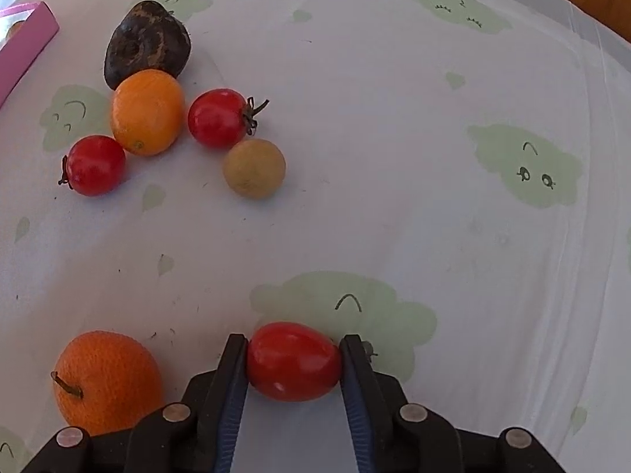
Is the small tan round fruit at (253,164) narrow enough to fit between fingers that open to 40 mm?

yes

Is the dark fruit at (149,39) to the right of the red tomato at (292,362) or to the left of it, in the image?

left

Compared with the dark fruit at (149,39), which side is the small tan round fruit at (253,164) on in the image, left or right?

right

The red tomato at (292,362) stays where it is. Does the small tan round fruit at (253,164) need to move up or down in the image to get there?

down

